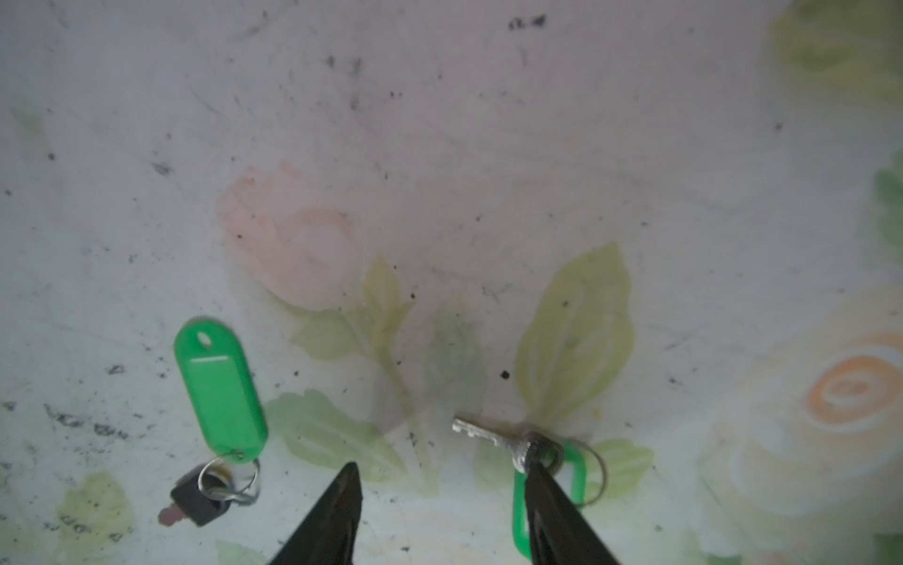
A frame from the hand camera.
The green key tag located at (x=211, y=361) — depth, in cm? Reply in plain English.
From the lens, the green key tag located at (x=211, y=361) is about 10 centimeters away.
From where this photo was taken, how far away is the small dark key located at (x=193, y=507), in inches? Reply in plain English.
The distance from the camera to the small dark key located at (x=193, y=507) is 5 inches.
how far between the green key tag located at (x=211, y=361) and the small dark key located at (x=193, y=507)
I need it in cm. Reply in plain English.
The straight-line distance between the green key tag located at (x=211, y=361) and the small dark key located at (x=193, y=507) is 6 centimeters.
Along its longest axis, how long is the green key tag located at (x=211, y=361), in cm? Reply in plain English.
Judging from the image, the green key tag located at (x=211, y=361) is about 5 centimeters long.
